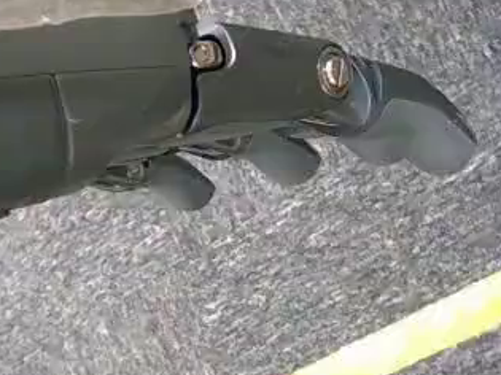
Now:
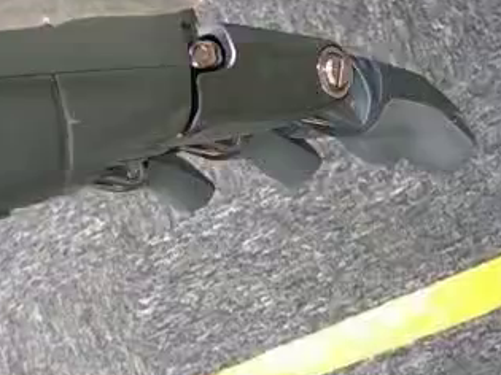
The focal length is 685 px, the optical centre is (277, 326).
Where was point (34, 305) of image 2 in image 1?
[99, 319]
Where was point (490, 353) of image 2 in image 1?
out of view
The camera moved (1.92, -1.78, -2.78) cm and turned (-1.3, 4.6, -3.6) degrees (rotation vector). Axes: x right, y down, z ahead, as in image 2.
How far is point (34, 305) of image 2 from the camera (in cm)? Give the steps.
Match in image 1: (99, 319)
Lens distortion: small
Corrected for the turn = (99, 319) rotated by (1.3, -4.6, 3.6) degrees = (40, 290)
Disparity in y = 290 - 305 = -15 px
Pixels from centre = 290 - 326 = -36 px
Depth = (focal length * move down - pixels from centre * move ahead) / disparity = (685 * (-1.78) - (-36) * (-2.78)) / (-15) = (-1219.3 - 100.08) / (-15) = -1319.38 / (-15) = 88.0 cm
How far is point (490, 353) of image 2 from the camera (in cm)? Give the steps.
Match in image 1: out of view, so can't triangulate
Depth by eye: about 60.7 cm
